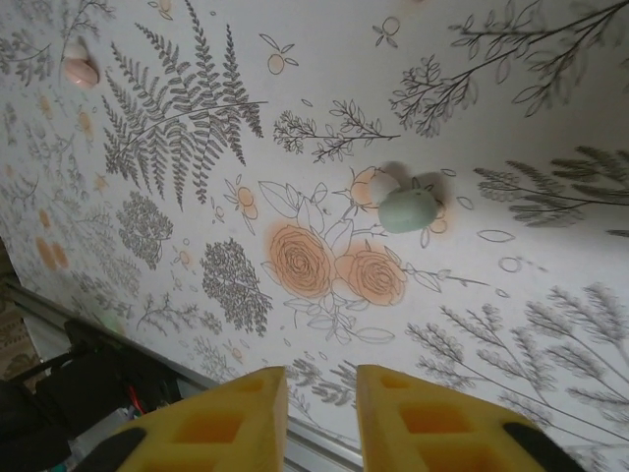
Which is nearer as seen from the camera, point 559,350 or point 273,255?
point 559,350

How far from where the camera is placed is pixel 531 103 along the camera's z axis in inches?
4.41

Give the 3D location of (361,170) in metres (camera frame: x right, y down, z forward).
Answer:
(0.017, -0.026, 0.153)

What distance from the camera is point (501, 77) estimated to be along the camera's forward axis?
0.374ft

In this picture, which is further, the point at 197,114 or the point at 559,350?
the point at 197,114

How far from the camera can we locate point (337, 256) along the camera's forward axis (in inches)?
6.90

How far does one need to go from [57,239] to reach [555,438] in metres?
0.427

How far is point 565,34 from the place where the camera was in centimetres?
10.2

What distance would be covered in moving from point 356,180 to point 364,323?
0.223 ft

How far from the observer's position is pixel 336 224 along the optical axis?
0.170 m

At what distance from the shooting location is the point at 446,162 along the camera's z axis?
13.2 cm

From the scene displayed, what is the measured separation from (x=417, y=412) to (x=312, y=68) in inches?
5.02

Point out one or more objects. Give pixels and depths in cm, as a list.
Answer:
- pinkish earbud [81, 70]: 23.0 cm
- greenish-white earbud [408, 208]: 13.3 cm

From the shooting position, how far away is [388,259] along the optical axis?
0.524 ft

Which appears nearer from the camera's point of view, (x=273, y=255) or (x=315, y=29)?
(x=315, y=29)

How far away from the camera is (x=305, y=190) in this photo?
173 mm

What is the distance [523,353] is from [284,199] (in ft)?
0.385

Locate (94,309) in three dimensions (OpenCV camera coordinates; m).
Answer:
(-0.224, 0.074, 0.382)
